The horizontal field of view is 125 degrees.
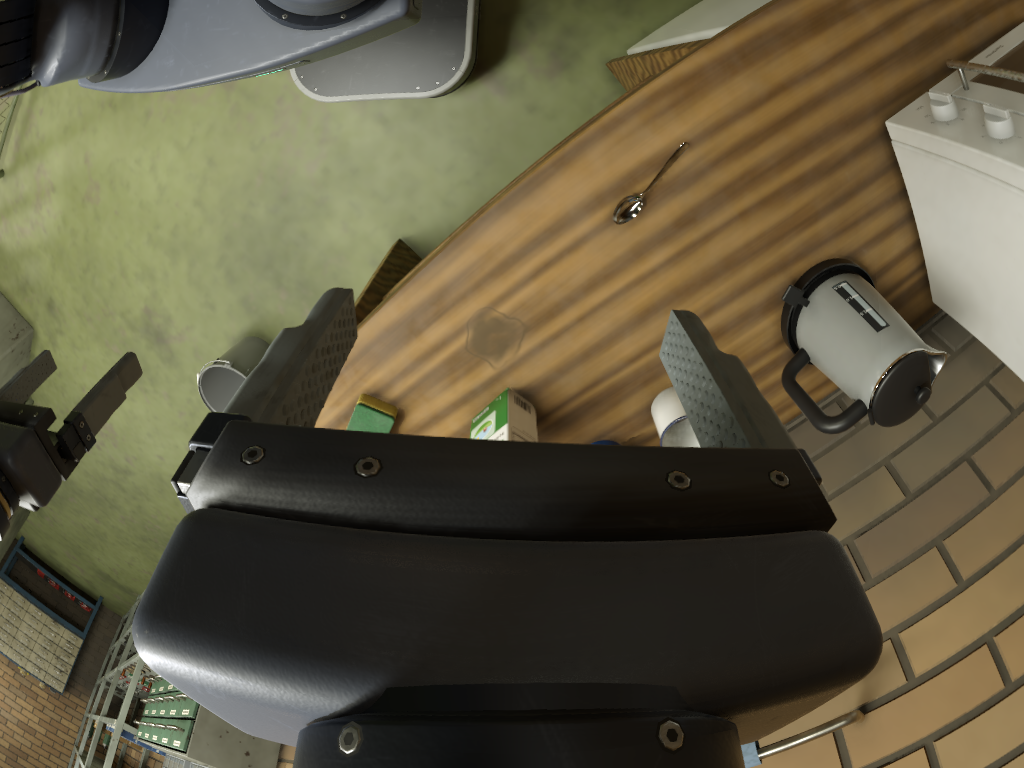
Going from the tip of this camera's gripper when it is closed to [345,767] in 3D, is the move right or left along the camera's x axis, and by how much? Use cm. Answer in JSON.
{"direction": "left", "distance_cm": 1.7}

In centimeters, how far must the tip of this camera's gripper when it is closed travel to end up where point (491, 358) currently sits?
51.8

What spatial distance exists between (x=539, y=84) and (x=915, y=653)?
1.530m

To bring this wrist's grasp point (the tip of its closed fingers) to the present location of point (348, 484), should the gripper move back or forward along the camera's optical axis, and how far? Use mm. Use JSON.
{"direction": "back", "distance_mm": 95}

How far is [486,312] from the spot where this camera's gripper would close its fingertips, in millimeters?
480

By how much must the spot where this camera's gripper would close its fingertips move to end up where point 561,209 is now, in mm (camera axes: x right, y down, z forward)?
(61, -193, 389)

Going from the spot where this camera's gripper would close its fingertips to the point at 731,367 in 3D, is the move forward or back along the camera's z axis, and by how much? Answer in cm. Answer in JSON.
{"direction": "back", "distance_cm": 3.4}

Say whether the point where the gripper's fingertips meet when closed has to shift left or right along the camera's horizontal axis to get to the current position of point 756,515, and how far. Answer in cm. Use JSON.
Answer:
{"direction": "right", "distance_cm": 4.0}

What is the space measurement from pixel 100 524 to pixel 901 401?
14.558ft

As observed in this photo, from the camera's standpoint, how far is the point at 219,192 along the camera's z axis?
1328 mm

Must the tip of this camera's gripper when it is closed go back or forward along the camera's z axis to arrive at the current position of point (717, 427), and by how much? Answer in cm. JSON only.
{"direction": "back", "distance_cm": 4.4}

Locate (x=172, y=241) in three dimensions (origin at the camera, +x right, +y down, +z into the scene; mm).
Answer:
(-1296, -544, 1415)

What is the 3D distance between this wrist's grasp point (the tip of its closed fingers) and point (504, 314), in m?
0.480

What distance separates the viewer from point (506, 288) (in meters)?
0.615

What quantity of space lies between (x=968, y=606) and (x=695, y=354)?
64.2 cm

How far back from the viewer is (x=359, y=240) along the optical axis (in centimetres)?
146.6

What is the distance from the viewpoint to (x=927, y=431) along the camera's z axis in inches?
21.26

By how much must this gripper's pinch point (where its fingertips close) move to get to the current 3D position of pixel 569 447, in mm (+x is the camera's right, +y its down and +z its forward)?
(10, 33, -84)

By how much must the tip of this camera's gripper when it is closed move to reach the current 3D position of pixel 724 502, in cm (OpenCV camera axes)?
(3.4, 4.1, -9.3)

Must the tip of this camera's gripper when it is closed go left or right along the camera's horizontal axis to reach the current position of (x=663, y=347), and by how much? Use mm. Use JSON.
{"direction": "right", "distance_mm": 55}
